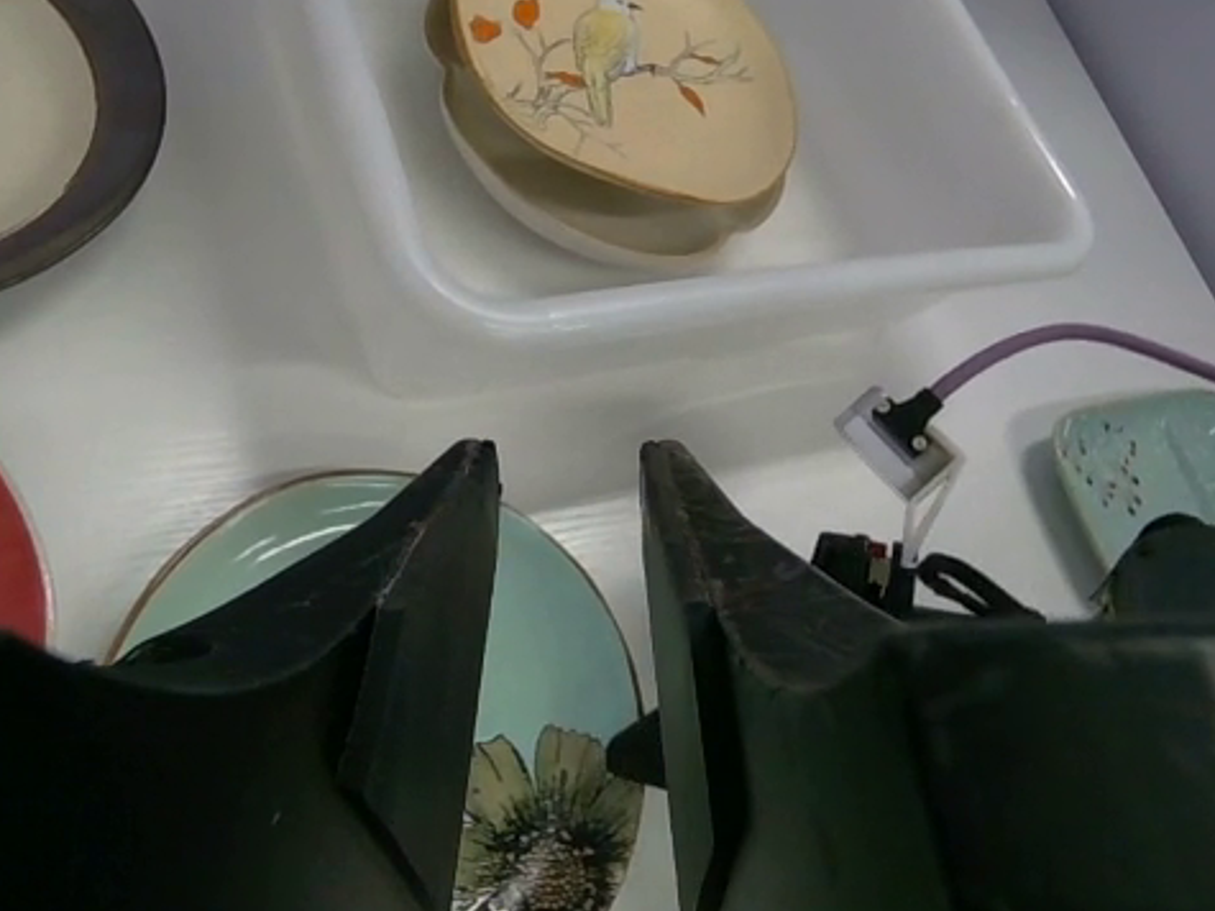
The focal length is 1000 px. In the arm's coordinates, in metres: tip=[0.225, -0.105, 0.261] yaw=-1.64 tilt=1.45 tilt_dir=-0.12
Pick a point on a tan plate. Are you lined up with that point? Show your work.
Tan plate: at (627, 62)
Spot straight below the gripper: (268, 744)
Offset right in the image ~ 0.115 m
Offset up in the image ~ 0.336 m
Image right, in the arm's axes = (cos(yaw), sin(yaw)) = (cos(-1.64), sin(-1.64)) = (-0.069, -0.998)
Image up, in the arm's axes = (-sin(yaw), cos(yaw)) = (0.998, -0.069)
Move = offset right * image right + offset up * image up = 0.115 * (-0.069, -0.998) + 0.336 * (0.998, -0.069) = (0.327, -0.138) m
Target = tip + move = (0.225, -0.105) + (0.327, -0.138) = (0.552, -0.243) m
Length of the move = sqrt(0.327**2 + (-0.138)**2) = 0.355 m
Lined up (within 0.02 m)? 0.355 >= 0.02, so no
